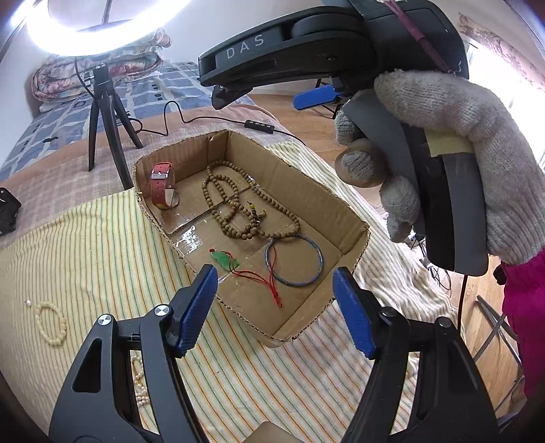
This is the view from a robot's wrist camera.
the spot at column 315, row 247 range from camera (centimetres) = 26
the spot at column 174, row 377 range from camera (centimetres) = 4
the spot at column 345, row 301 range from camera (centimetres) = 9
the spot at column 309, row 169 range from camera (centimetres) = 38
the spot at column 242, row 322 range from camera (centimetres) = 14
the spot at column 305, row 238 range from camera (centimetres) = 27
